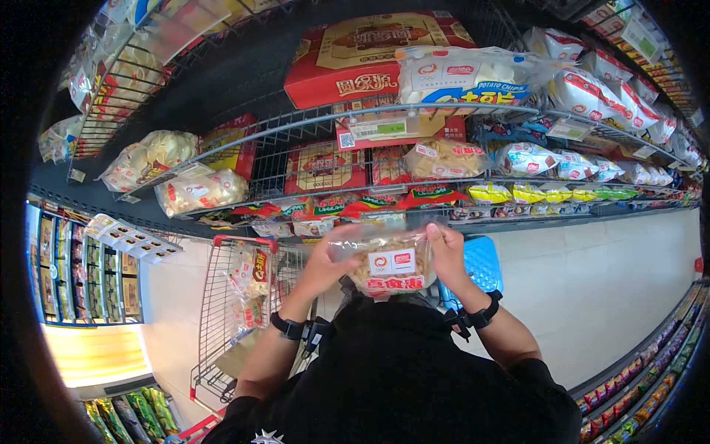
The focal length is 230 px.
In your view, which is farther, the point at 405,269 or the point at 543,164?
the point at 543,164

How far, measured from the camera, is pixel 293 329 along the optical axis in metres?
0.36

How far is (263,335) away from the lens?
0.36m

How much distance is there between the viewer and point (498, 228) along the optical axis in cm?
117.3

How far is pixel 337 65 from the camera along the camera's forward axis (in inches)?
13.29

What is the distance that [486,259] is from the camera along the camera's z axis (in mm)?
920

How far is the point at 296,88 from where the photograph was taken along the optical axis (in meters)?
0.36

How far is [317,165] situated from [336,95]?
675 millimetres

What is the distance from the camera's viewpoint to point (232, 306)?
36.63 inches

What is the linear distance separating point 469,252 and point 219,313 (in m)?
1.24

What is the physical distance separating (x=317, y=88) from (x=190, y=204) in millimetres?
662

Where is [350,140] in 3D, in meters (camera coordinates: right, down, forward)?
(-0.068, -0.249, 0.641)

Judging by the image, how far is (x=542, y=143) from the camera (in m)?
0.62

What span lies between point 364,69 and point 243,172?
61.3 cm

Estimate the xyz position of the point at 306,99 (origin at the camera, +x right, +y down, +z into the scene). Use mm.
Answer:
(-133, -248, 388)

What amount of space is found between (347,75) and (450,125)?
37.5 centimetres

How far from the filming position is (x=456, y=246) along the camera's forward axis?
349 mm

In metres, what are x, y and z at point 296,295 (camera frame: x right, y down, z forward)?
(-0.130, 0.121, 0.359)

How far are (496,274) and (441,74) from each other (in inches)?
37.10
